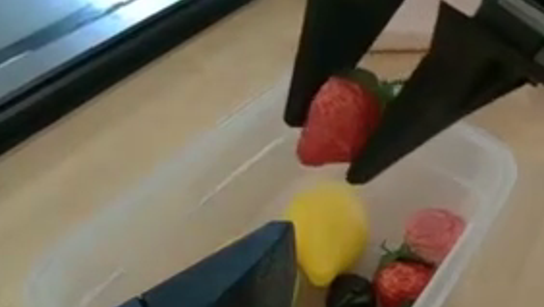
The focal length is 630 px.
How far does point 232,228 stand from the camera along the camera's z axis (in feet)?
0.964

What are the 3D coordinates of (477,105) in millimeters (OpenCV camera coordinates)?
(68, -16, 200)

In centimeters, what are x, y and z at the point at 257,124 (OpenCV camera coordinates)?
(-0.5, -1.3, 28.6)

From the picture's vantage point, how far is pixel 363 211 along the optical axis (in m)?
0.302

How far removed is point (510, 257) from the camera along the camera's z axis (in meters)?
0.324

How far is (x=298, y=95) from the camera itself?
23.6 cm

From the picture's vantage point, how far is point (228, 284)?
8.3 centimetres

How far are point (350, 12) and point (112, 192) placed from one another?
7.69 inches

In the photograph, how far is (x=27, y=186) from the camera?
37.0 centimetres

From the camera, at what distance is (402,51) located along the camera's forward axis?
47.1 cm

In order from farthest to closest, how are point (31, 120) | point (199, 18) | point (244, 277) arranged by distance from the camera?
point (199, 18) → point (31, 120) → point (244, 277)

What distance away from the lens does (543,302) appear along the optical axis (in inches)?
11.88

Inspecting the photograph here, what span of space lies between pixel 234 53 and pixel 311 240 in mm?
214

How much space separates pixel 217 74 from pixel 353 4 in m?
0.239

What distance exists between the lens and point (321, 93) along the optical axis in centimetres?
22.7

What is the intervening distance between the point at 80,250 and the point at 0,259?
116 mm

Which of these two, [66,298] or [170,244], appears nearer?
[66,298]

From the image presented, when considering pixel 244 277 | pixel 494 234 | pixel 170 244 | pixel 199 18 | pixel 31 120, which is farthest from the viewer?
pixel 199 18

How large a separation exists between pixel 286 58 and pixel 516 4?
298mm

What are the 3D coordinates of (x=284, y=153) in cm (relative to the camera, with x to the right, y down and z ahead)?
(0.7, 0.0, 30.6)

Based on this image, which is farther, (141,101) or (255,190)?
(141,101)

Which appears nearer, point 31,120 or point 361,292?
point 361,292

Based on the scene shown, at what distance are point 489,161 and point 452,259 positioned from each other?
5.7 cm
